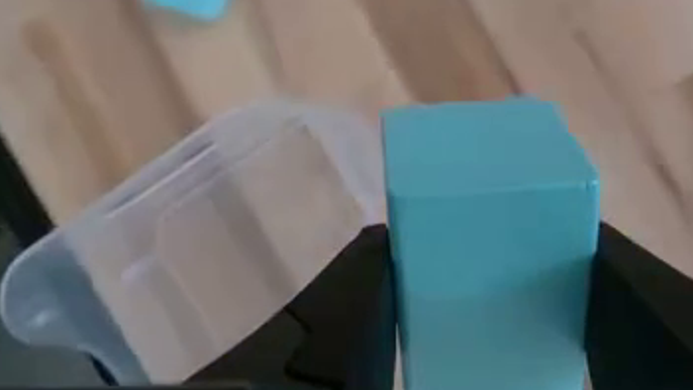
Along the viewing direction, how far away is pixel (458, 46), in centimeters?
25.9 centimeters.

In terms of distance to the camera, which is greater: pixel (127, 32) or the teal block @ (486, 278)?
Pixel (127, 32).

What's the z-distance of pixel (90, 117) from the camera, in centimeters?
31.1 centimeters.

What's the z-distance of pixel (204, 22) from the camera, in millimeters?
284 millimeters.

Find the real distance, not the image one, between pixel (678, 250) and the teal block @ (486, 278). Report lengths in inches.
8.1 inches.

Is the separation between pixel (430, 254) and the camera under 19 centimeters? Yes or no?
Yes.

